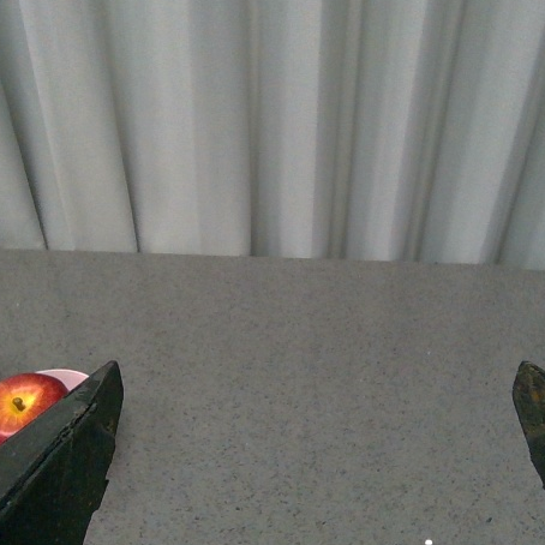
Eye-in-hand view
distance from fingertips to the apple: 13.4 inches
